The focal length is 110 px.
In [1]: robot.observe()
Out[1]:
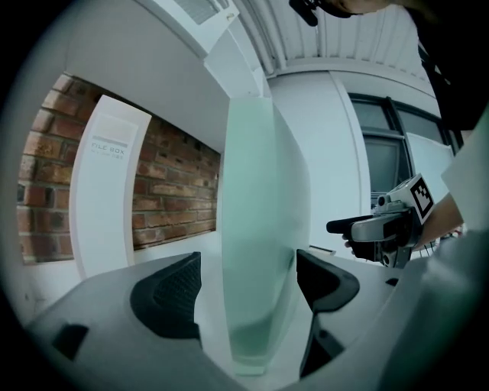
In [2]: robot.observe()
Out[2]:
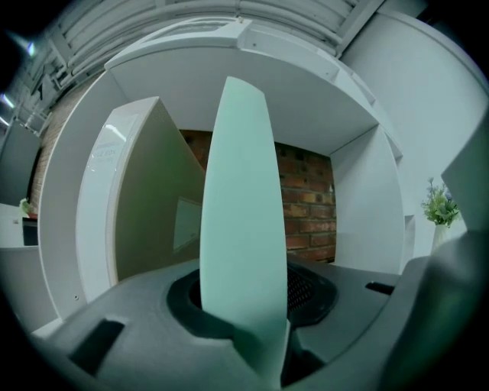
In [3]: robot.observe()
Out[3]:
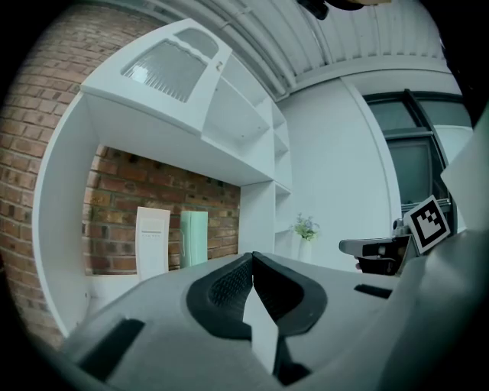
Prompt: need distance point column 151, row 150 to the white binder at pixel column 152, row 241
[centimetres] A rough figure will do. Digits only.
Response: 30

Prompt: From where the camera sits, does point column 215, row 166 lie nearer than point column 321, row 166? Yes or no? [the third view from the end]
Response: yes

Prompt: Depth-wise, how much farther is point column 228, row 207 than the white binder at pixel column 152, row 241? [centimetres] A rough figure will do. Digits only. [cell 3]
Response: 56

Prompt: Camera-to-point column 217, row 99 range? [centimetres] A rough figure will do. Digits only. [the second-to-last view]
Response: 22

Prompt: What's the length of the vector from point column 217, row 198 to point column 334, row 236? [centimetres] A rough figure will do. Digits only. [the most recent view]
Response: 92

